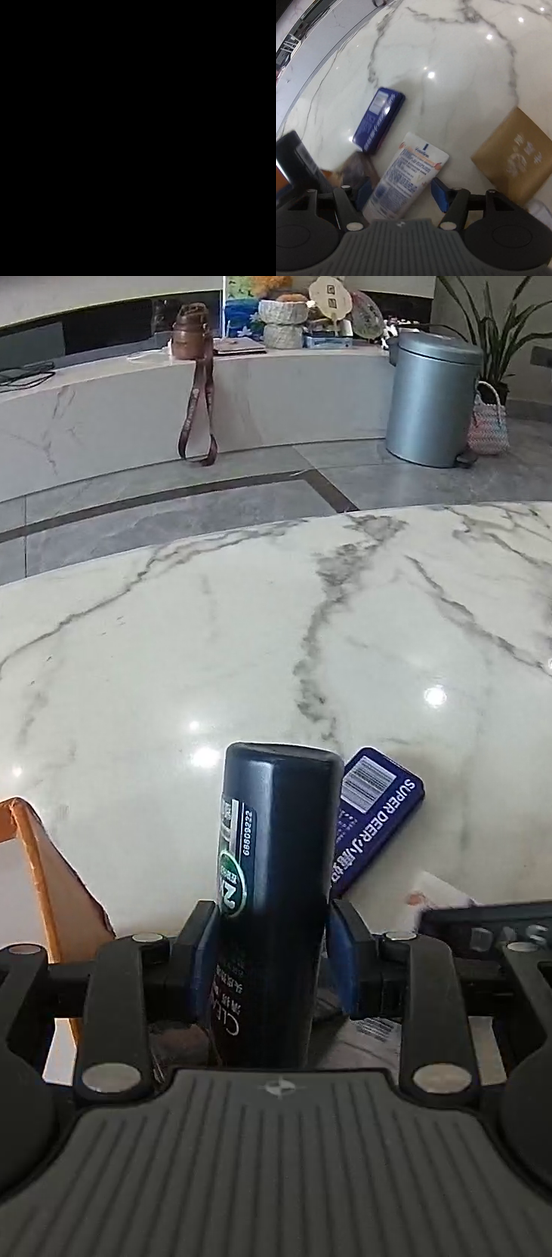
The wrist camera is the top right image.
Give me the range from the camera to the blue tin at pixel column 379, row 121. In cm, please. 19.6 cm
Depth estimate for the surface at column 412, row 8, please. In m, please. 0.247 m
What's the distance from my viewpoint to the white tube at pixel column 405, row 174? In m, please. 0.153 m
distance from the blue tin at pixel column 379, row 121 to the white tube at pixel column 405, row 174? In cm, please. 7.9 cm
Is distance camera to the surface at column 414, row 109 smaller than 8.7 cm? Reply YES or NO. NO
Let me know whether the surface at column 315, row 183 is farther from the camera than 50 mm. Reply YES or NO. YES
